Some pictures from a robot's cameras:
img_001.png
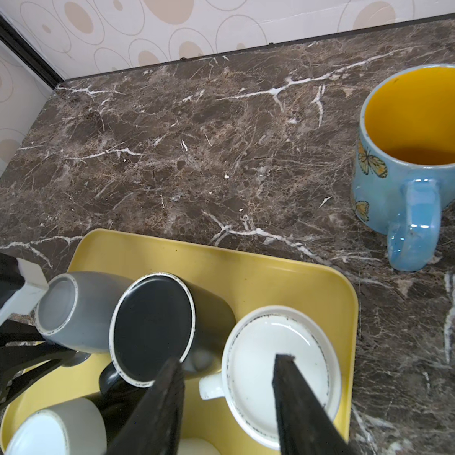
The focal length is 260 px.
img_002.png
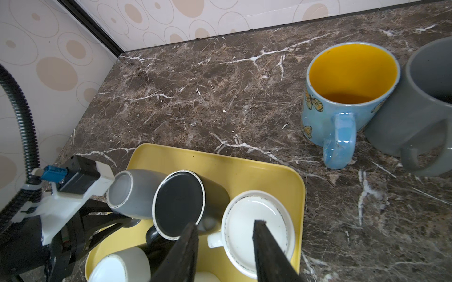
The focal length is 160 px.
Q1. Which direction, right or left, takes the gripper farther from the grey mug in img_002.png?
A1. right

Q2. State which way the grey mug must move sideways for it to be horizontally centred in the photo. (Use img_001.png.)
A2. right

